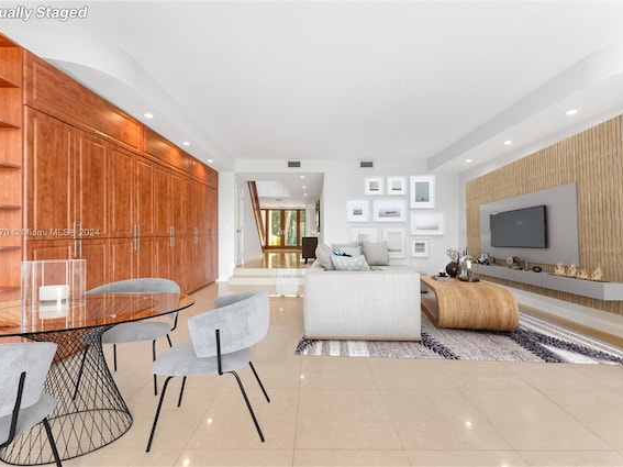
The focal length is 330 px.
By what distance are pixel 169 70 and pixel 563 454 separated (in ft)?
13.9

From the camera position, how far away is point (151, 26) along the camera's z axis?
8.75ft

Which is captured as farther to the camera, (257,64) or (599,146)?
(599,146)

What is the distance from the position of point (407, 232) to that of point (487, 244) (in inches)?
67.6

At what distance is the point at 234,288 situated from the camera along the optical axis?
678 centimetres

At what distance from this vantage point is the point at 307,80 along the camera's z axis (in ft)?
11.7

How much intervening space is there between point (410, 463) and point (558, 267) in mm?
3855

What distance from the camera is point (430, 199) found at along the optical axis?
24.4 ft

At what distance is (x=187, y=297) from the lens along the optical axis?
6.81ft

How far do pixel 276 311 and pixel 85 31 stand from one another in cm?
373

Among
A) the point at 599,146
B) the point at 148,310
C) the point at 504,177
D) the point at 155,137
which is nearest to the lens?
the point at 148,310

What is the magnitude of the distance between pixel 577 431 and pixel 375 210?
5.76m

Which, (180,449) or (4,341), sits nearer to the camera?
(180,449)

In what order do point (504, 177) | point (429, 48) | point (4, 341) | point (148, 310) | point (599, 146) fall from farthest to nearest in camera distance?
point (504, 177)
point (599, 146)
point (429, 48)
point (4, 341)
point (148, 310)

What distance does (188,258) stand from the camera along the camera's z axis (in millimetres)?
5950

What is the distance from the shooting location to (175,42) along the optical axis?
2.88 m

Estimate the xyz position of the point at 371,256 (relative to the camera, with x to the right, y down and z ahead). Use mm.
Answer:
(1197, 457, 6553)

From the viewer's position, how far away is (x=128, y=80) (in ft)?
10.2

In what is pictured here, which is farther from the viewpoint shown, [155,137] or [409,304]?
[155,137]

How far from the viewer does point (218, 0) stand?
2382mm

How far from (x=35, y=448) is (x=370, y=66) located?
3810mm

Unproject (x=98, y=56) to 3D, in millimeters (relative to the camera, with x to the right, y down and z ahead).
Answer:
(-1845, -1531, 2862)

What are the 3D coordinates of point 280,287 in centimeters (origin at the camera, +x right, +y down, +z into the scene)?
(-61, 107, 656)
